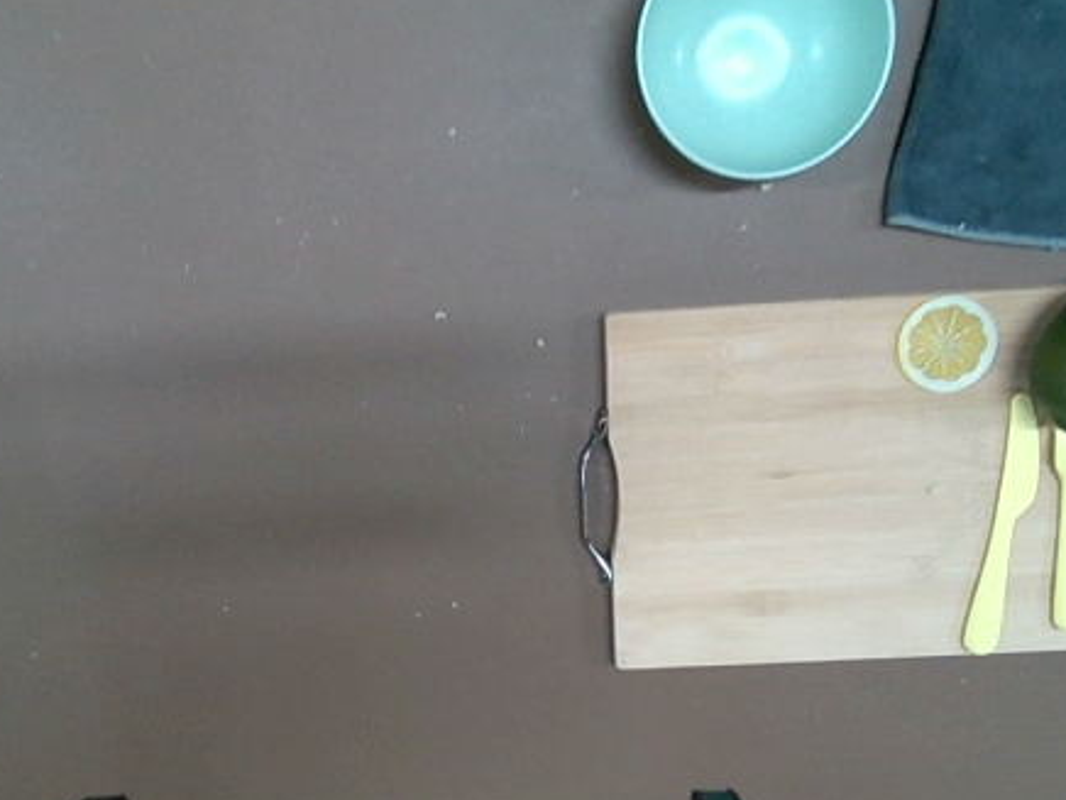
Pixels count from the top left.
Question: Teleop here, how wide is the lemon slice near (x=947, y=343) so I can set the jaws? Round it.
Answer: about 6 cm

